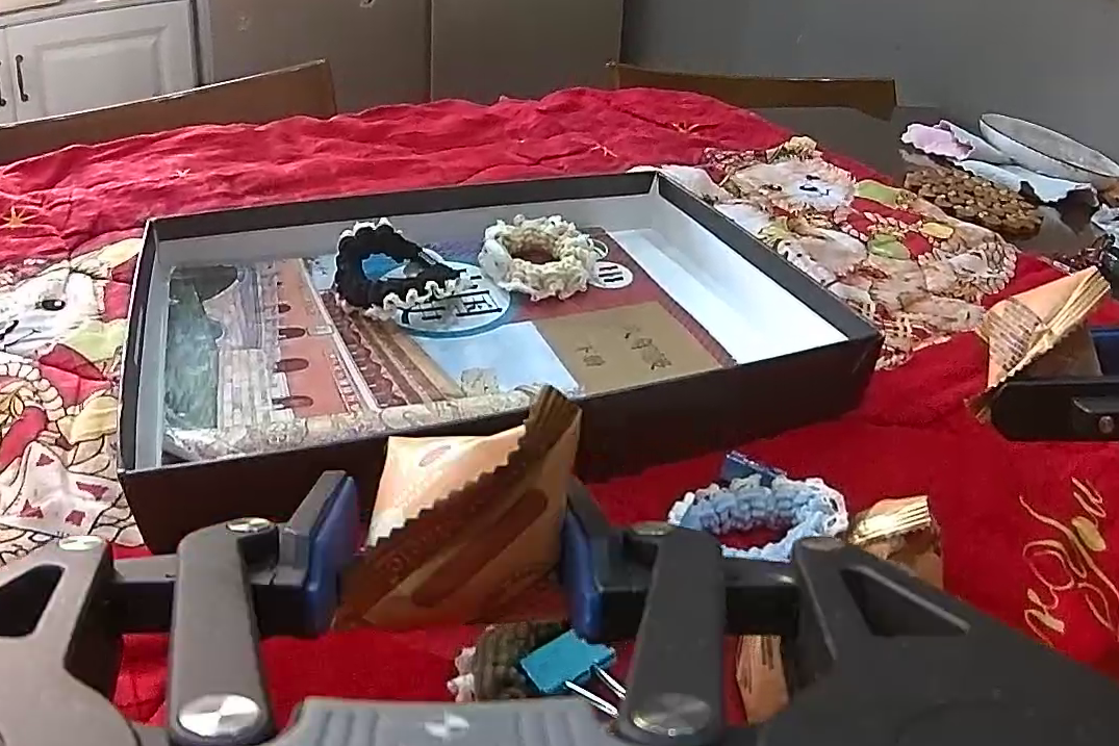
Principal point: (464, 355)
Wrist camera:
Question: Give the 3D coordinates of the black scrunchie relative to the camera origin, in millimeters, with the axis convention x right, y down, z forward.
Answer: (-42, -34, 401)

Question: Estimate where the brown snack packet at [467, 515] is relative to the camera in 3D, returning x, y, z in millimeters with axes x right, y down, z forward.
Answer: (3, 34, 121)

